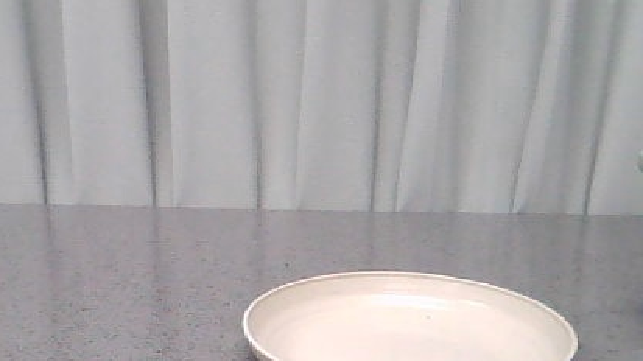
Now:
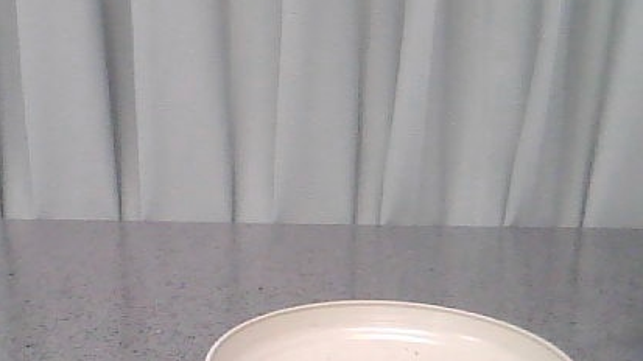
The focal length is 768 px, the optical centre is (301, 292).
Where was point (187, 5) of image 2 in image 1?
[219, 7]
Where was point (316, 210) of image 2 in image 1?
[336, 198]
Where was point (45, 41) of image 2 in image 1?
[88, 40]
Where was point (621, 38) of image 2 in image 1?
[623, 37]
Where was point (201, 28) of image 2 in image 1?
[231, 28]
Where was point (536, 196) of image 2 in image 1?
[542, 185]
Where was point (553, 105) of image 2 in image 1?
[558, 99]
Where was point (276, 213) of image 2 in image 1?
[299, 201]
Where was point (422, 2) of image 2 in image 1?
[436, 3]
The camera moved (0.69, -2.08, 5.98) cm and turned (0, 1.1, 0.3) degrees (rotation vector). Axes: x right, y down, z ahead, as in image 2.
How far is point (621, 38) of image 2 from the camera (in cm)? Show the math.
In image 1: (623, 37)
Lens distortion: small
Corrected for the turn = (623, 37) rotated by (0, -1.1, -0.3) degrees = (604, 37)
Parallax in x = 604 - 621 = -17 px
Pixels from centre = 604 - 301 = 303 px
Depth = (focal length × move right - pixels from centre × move ahead) / parallax = (768 × 0.69 - 303 × 5.98) / (-17) = (529.92 - 1811.94) / (-17) = -1282.02 / (-17) = 75.4 cm
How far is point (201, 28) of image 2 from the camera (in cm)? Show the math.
In image 1: (231, 28)
Lens distortion: small
Corrected for the turn = (231, 28) rotated by (0, -1.1, -0.3) degrees = (215, 28)
Parallax in x = 215 - 201 = 14 px
Pixels from centre = 215 - 301 = -86 px
Depth = (focal length × move right - pixels from centre × move ahead) / parallax = (768 × 0.69 - (-86) × 5.98) / 14 = (529.92 - (-514.28)) / 14 = 1044.2 / 14 = 74.6 cm
